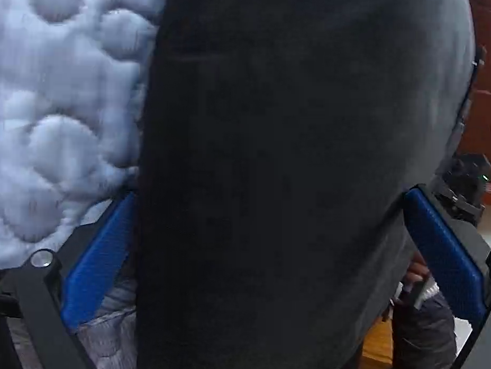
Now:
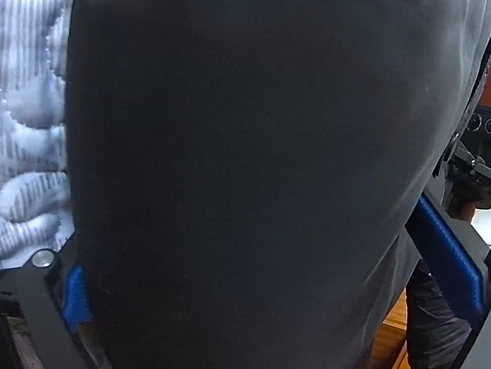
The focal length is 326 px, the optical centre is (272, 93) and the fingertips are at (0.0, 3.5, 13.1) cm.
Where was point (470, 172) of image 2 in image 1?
[452, 208]
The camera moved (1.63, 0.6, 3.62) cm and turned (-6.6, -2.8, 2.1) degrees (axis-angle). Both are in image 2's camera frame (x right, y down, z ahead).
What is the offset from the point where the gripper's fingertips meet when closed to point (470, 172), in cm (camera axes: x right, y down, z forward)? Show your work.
Match in image 1: (452, 208)
Lens distortion: too large to triangulate
Depth by eye: about 28.4 cm
Right of the camera: about 20.3 cm
Down from the camera: about 8.1 cm
Offset = (right, down, depth) - fingertips = (20.3, 8.1, 28.4) - (0.0, 3.5, 13.1) = (20.3, 4.6, 15.3) cm
Would closing now pinch that exact spot? no
